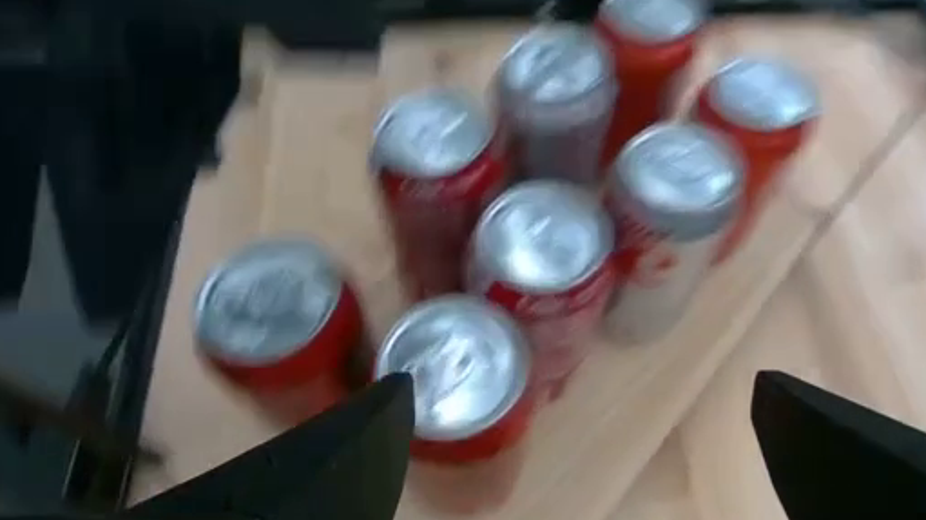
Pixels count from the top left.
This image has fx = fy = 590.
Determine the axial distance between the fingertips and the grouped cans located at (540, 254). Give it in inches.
5.3 in along the approach axis.
